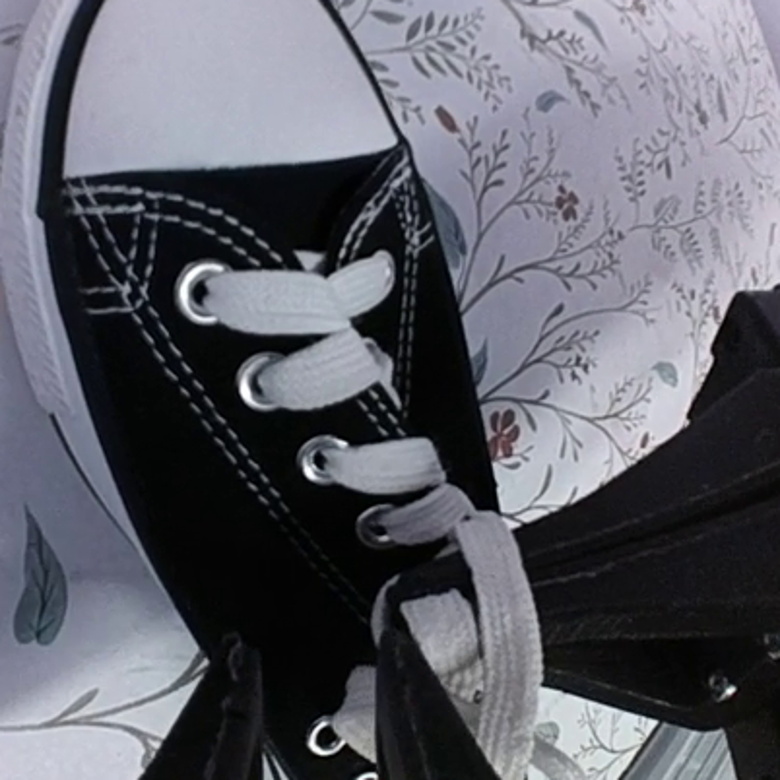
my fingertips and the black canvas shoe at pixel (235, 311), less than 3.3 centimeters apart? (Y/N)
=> N
